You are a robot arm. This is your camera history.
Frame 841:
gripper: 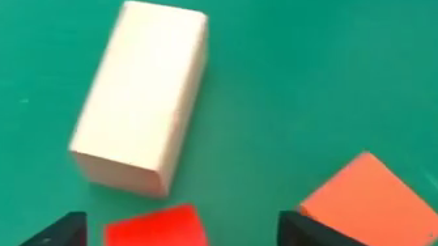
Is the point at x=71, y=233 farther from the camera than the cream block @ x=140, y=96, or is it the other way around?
cream block @ x=140, y=96
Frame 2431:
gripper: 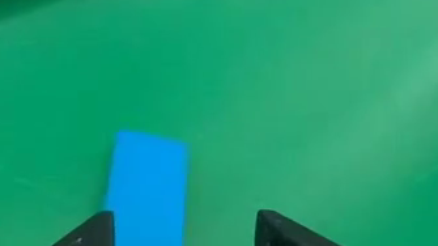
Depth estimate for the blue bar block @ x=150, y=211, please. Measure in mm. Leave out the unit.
148
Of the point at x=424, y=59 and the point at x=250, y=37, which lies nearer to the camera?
point at x=250, y=37
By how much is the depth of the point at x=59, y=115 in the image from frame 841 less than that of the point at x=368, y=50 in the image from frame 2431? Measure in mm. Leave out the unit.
115
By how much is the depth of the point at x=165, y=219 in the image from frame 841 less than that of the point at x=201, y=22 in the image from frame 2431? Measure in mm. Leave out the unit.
115
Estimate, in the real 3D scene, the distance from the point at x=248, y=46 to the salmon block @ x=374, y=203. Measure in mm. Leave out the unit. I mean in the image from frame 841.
82
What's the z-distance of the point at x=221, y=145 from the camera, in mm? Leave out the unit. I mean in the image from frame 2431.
200
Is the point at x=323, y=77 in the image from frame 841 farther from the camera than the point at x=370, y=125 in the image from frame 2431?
No
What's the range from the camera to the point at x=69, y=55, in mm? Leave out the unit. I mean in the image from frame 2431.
198
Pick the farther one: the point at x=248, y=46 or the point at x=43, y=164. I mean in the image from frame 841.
point at x=248, y=46
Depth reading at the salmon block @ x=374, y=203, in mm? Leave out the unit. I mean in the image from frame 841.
141
